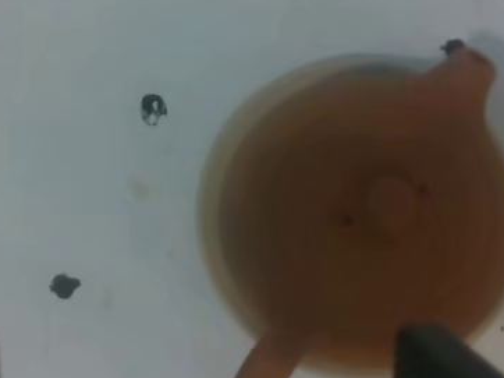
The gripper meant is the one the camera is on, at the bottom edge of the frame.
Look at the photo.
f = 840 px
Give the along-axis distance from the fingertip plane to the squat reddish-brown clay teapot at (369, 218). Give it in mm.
102
